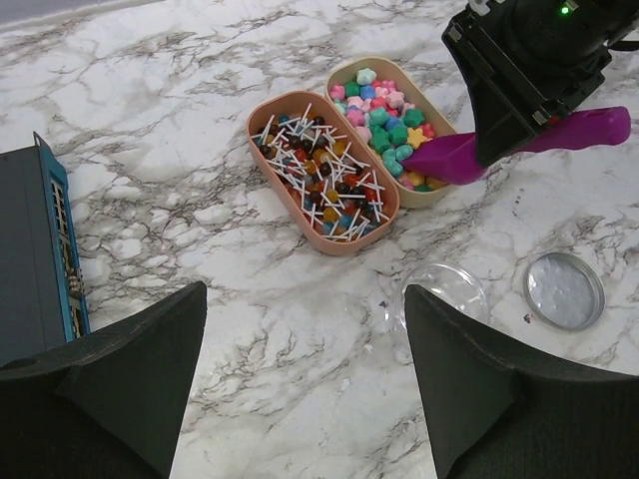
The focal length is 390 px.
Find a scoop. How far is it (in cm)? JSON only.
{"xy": [446, 159], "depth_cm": 37.2}
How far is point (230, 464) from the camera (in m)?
0.338
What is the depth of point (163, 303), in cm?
12.0
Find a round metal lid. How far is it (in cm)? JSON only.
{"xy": [564, 294], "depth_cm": 41.9}
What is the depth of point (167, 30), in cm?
51.5
